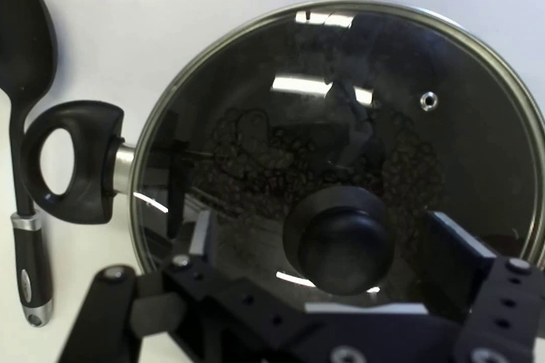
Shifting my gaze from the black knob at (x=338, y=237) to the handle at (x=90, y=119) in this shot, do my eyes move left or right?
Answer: Left
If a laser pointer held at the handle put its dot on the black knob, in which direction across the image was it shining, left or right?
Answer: Right
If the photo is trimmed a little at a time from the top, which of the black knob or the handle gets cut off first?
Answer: The handle
